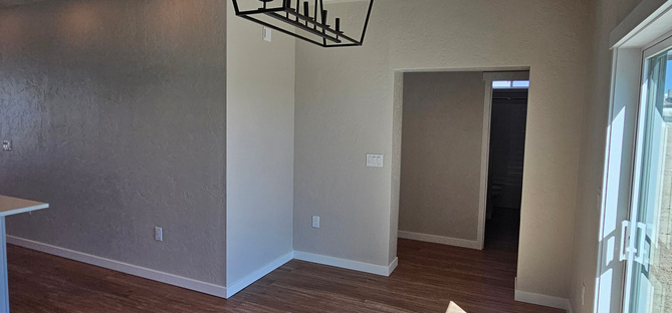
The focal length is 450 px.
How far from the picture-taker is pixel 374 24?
160 inches

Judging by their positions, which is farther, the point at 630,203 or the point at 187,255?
the point at 187,255

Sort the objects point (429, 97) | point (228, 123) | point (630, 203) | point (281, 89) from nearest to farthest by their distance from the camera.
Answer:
point (630, 203)
point (228, 123)
point (281, 89)
point (429, 97)

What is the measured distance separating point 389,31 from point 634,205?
2473mm

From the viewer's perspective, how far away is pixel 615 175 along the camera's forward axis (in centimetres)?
230

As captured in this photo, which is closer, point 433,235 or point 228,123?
point 228,123

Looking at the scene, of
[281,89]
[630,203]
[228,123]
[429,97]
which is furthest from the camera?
[429,97]

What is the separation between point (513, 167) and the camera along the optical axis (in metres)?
7.31

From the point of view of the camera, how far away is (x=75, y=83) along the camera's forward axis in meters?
4.27

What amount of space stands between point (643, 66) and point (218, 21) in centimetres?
285

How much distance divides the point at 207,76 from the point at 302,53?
112cm

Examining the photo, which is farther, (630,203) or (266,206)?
(266,206)

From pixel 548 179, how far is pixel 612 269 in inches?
53.0

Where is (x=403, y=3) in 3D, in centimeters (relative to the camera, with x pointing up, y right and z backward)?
(135, 59, -393)

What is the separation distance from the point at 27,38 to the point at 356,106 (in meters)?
3.40

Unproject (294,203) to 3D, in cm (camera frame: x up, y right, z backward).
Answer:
(-48, -42, -462)

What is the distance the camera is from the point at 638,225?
84.9 inches

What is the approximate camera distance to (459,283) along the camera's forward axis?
4096 mm

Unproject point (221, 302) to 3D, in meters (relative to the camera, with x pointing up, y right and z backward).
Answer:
(-1.19, -0.93, -3.64)

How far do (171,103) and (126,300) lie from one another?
165cm

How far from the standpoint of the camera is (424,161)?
216 inches

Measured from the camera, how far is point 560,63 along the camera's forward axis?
3.45m

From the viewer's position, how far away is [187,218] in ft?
12.6
